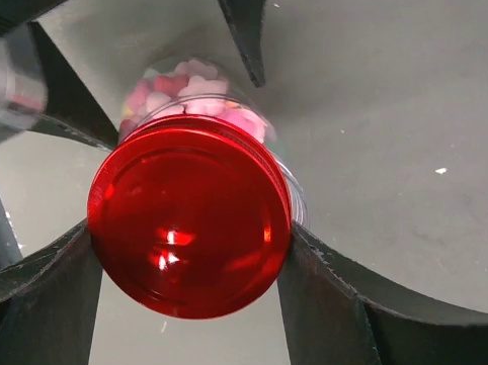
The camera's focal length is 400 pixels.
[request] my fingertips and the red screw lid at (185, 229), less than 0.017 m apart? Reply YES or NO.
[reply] NO
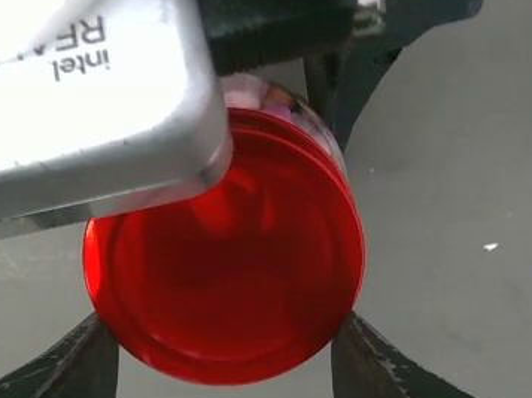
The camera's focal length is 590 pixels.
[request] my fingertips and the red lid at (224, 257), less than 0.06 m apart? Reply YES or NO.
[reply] YES
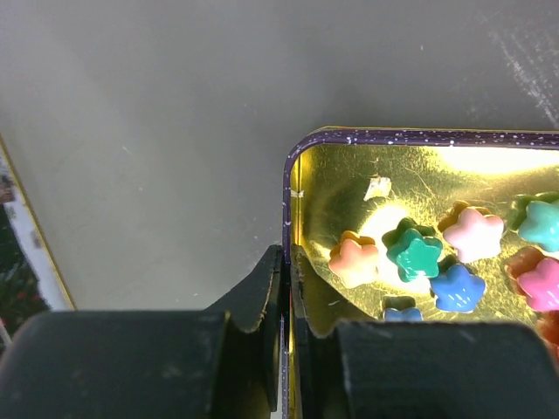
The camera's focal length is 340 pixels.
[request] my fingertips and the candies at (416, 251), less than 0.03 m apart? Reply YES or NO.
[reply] NO
